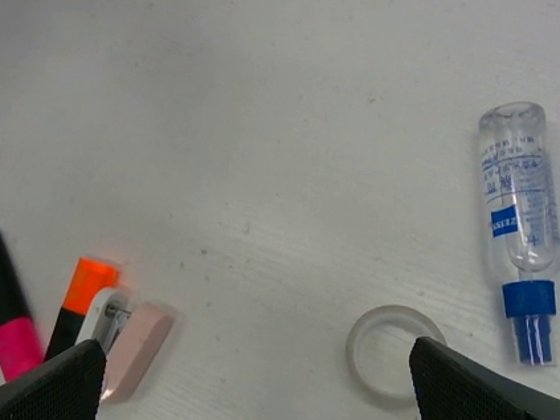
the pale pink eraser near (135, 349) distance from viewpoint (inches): 11.2
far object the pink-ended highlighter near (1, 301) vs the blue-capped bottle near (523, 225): pink-ended highlighter
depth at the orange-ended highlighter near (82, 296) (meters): 0.307
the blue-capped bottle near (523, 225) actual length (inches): 5.1
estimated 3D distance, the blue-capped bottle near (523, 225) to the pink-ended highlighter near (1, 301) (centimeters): 29.7
